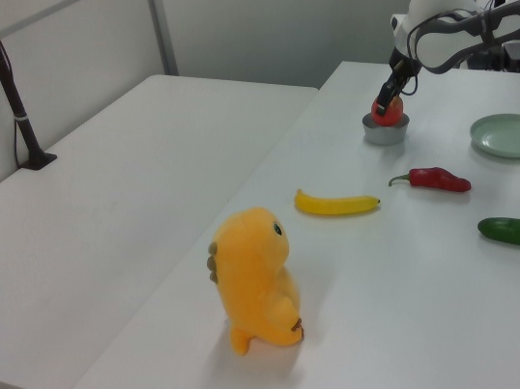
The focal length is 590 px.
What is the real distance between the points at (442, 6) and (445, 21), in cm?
6.9
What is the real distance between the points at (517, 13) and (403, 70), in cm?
33.6
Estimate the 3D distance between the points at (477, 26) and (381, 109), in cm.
37.5
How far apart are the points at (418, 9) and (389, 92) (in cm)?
19.9
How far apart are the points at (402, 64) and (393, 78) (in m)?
0.05
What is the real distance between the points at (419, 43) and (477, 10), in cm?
14.7
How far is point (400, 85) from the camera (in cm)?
135.8
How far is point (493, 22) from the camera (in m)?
1.04
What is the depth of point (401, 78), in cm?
134.5
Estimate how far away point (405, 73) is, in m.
1.32
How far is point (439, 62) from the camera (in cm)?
113.0
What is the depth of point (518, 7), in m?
1.01
